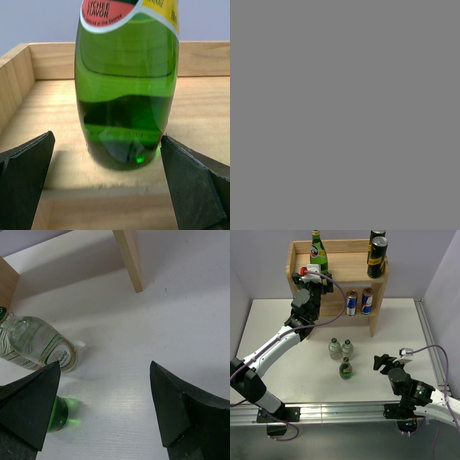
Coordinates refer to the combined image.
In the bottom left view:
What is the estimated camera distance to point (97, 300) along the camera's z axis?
42.3cm

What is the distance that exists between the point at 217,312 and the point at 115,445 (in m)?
0.269

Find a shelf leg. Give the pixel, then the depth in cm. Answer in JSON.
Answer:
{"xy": [128, 259], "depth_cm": 32.0}

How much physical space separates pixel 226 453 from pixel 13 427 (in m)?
0.081

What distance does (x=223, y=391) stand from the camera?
26.3 cm

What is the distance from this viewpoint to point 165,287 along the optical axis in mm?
373

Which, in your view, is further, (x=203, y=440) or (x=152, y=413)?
(x=152, y=413)

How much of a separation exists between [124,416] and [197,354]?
14.9 cm

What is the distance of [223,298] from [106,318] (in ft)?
0.700

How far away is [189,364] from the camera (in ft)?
0.967

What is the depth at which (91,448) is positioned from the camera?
0.952ft

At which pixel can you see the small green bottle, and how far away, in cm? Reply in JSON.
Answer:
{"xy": [56, 415], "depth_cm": 29.5}

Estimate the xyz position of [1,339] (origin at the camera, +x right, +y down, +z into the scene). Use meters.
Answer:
(-0.177, -0.009, 0.287)

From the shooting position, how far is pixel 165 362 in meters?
0.309

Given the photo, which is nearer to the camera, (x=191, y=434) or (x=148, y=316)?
(x=191, y=434)

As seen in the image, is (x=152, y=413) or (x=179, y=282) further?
(x=179, y=282)

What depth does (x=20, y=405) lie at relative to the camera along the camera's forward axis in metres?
0.086

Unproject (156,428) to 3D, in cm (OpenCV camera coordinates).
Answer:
(6.0, 12.0, 27.2)

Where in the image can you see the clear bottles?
[44,345]

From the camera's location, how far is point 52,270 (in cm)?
53.6
